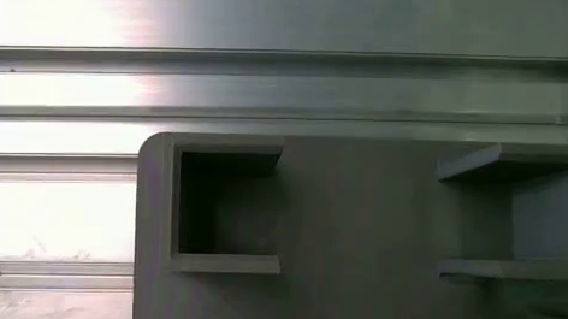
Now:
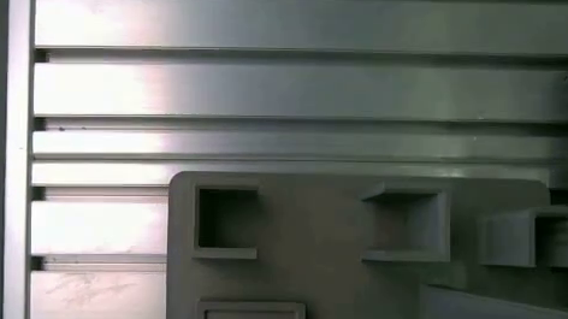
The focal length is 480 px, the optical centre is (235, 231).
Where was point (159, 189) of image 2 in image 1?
[125, 162]
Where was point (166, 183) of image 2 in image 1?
[136, 151]
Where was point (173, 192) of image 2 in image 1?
[145, 162]
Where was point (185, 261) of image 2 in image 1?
[163, 274]
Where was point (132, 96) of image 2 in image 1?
[86, 19]
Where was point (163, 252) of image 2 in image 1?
[129, 258]
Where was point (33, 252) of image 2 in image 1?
out of view
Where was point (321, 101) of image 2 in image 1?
[376, 30]
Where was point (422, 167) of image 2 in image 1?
[529, 133]
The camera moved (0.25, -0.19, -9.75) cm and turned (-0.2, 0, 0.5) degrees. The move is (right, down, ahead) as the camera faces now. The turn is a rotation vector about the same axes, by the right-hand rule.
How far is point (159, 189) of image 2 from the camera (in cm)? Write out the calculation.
Same point in image 1: (125, 162)
Lens distortion: small
With the camera's turn undone = (125, 162) rotated by (0.2, 0, -0.5) degrees = (124, 161)
Disparity in x = 124 - 159 = -35 px
Pixels from centre = 124 - 235 = -111 px
Depth = (focal length · move right - pixels from centre · move ahead) / disparity = (480 · 0.25 - (-111) · (-9.75)) / (-35) = (120 - 1082.25) / (-35) = -962.25 / (-35) = 27.5 cm
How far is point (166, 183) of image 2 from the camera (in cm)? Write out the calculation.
Same point in image 1: (136, 151)
Lens distortion: small
With the camera's turn undone = (136, 151) rotated by (0.2, 0, -0.5) degrees = (135, 150)
Disparity in y = 150 - 183 = -33 px
Pixels from centre = 150 - 231 = -81 px
Depth = (focal length · move down - pixels from centre · move ahead) / disparity = (480 · (-0.19) - (-81) · (-9.75)) / (-33) = (-91.2 - 789.75) / (-33) = -880.95 / (-33) = 26.7 cm
